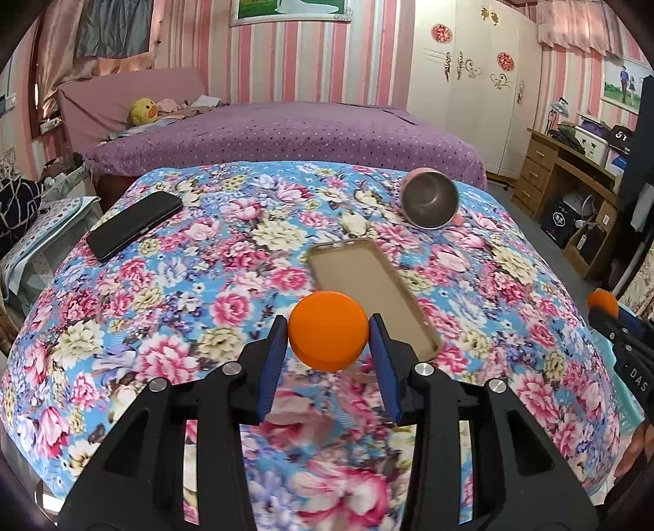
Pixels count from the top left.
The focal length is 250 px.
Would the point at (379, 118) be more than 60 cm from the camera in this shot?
yes
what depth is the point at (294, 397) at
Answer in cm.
14.4 cm
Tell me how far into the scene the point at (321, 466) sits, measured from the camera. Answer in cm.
10.6 cm
